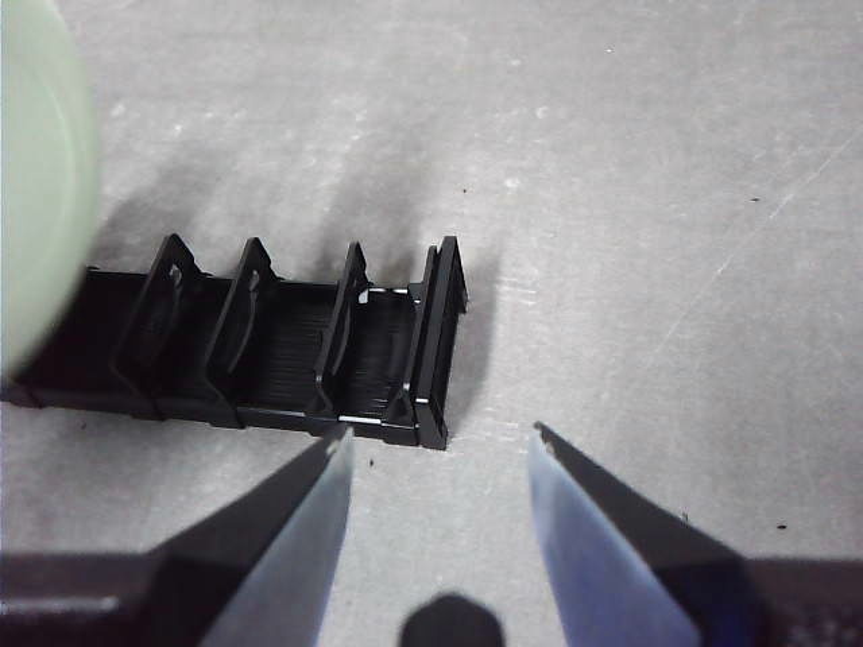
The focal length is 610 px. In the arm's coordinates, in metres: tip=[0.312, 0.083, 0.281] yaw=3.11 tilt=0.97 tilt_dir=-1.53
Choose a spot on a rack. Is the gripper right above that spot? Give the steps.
Rack: at (271, 349)
Where the gripper would land: (485, 635)
Offset right in the picture ≈ -0.149 m
Offset up in the picture ≈ 0.182 m
Picture right, in the arm's axes = (cos(yaw), sin(yaw)) = (cos(3.11), sin(3.11)) = (-1.000, 0.032)
Picture up, in the arm's axes = (-sin(yaw), cos(yaw)) = (-0.032, -1.000)
Move = offset right × picture right + offset up × picture up = -0.149 × (-1.000, 0.032) + 0.182 × (-0.032, -1.000) = (0.143, -0.187) m
Target = tip + move = (0.312, 0.083) + (0.143, -0.187) = (0.455, -0.104) m
Distance to move = √(0.143² + (-0.187)²) = 0.235 m
Lined up (within 0.02 m)? 0.235 ≥ 0.02, so no
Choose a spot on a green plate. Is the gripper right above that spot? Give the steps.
Green plate: at (41, 175)
Where the gripper would land: (485, 635)
Offset right in the picture ≈ -0.175 m
Offset up in the picture ≈ 0.147 m
Picture right, in the arm's axes = (cos(yaw), sin(yaw)) = (cos(3.11), sin(3.11)) = (-1.000, 0.032)
Picture up, in the arm's axes = (-sin(yaw), cos(yaw)) = (-0.032, -1.000)
Move = offset right × picture right + offset up × picture up = -0.175 × (-1.000, 0.032) + 0.147 × (-0.032, -1.000) = (0.170, -0.153) m
Target = tip + move = (0.312, 0.083) + (0.170, -0.153) = (0.482, -0.070) m
Distance to move = √(0.170² + (-0.153)²) = 0.229 m
Lined up (within 0.02 m)? 0.229 ≥ 0.02, so no
